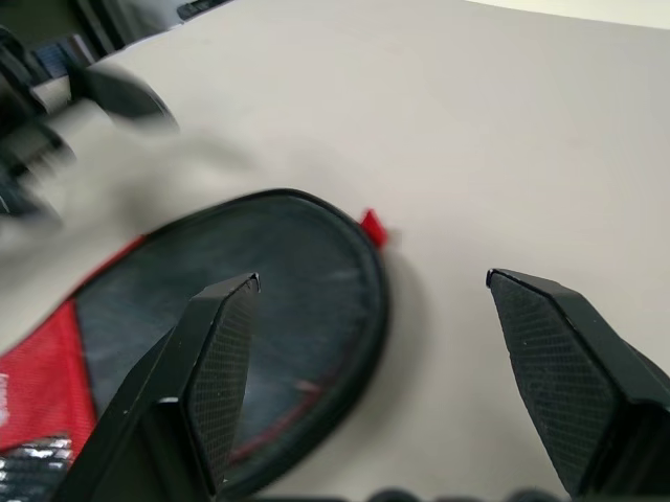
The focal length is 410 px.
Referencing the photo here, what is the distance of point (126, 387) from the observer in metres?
0.062

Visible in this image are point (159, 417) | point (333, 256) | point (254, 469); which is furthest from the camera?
point (333, 256)

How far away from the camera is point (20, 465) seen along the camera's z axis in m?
0.187

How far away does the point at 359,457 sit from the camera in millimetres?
168

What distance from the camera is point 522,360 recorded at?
88 millimetres

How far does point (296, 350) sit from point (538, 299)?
5.33 inches

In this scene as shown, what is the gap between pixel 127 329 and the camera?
0.226 metres

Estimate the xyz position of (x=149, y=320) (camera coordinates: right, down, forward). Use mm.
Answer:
(-100, 39, 227)

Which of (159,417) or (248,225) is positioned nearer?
(159,417)

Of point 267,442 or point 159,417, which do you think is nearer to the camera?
point 159,417

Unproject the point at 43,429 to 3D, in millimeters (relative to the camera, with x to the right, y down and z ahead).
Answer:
(-137, 85, 195)

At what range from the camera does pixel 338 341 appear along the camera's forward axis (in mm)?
193

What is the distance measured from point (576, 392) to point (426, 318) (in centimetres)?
13.5

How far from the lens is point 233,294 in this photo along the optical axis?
8.3cm

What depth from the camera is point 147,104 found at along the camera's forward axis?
22.0 centimetres

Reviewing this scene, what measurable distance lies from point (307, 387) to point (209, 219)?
0.450 ft

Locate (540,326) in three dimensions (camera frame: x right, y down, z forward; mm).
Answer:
(41, 15, 80)

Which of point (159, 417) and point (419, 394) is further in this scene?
point (419, 394)

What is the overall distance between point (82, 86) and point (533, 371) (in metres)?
0.269

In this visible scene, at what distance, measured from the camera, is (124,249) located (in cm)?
27.3

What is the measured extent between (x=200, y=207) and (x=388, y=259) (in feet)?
0.502

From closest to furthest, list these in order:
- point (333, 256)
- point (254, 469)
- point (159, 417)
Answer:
point (159, 417) → point (254, 469) → point (333, 256)

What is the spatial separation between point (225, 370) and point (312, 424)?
0.352ft
